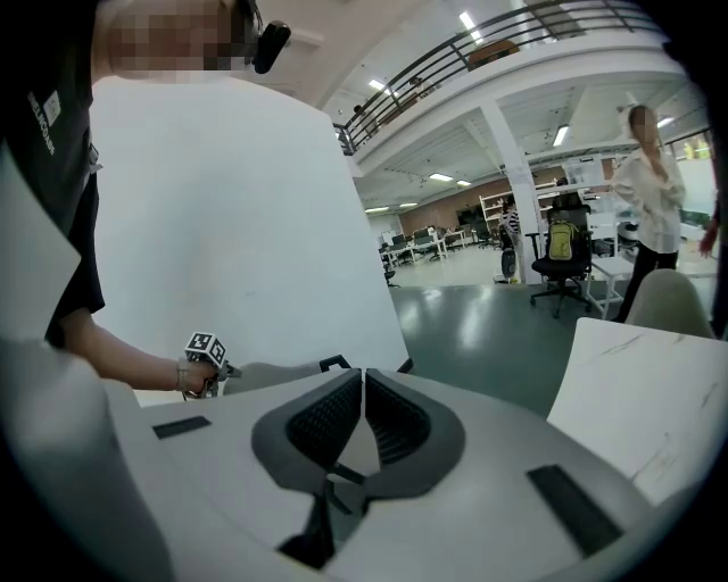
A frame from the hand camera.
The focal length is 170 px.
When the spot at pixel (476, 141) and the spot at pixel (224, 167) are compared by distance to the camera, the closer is the spot at pixel (224, 167).
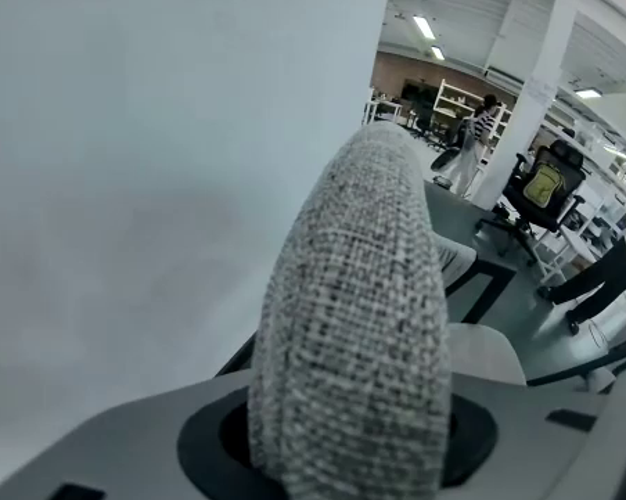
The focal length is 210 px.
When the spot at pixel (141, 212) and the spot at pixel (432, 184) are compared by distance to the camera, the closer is the spot at pixel (141, 212).
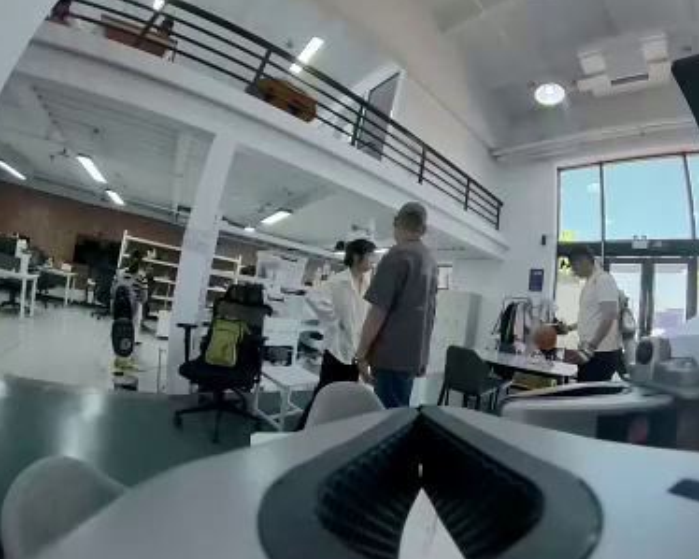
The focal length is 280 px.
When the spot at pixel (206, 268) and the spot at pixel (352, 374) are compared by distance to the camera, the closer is the spot at pixel (352, 374).
